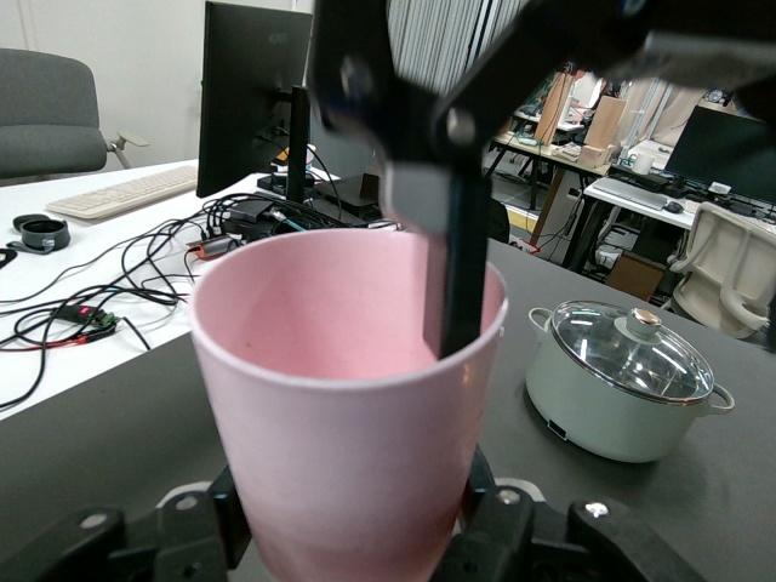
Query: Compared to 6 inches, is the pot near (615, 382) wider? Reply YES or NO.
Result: YES
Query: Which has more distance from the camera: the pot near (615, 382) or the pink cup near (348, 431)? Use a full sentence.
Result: Of the pink cup near (348, 431) and the pot near (615, 382), the camera is farther from the pot.
